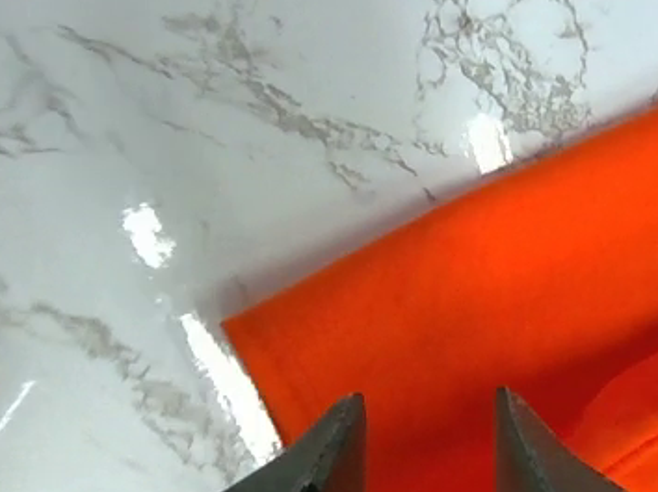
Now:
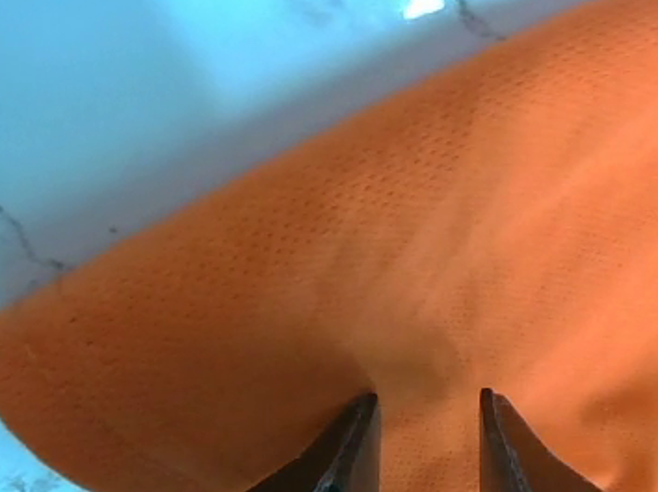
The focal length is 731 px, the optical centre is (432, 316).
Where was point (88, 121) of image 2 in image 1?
[275, 241]
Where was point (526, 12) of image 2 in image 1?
[459, 194]
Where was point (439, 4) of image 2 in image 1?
[417, 192]
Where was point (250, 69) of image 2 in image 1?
[338, 220]
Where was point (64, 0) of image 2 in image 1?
[271, 195]
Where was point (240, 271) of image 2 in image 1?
[333, 308]
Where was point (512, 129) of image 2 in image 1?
[455, 242]
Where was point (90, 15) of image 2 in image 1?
[280, 200]
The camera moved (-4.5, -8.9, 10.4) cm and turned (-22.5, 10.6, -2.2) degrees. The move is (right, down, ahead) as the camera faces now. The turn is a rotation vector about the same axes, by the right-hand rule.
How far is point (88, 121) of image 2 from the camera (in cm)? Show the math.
Match in image 1: (275, 241)
Lens distortion: small
Without the rotation = (275, 241) rotated by (22.5, -10.6, 2.2) degrees = (101, -107)
Disparity in y = -107 - 121 = -228 px
Pixels from centre = -107 - 316 = -423 px
Depth = (focal length * move down - pixels from centre * move ahead) / disparity = (731 * (-8.9) - (-423) * 10.4) / (-228) = (-6505.9 - (-4399.2)) / (-228) = -2106.7 / (-228) = 9.2 cm
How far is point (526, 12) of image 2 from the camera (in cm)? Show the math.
Match in image 1: (459, 194)
Lens distortion: small
Without the rotation = (459, 194) rotated by (22.5, -10.6, 2.2) degrees = (326, -146)
Disparity in x = 326 - 526 = -200 px
Pixels from centre = 326 - 432 = -106 px
Depth = (focal length * move right - pixels from centre * move ahead) / disparity = (731 * (-4.5) - (-106) * 10.4) / (-200) = (-3289.5 - (-1102.4)) / (-200) = -2187.1 / (-200) = 10.9 cm
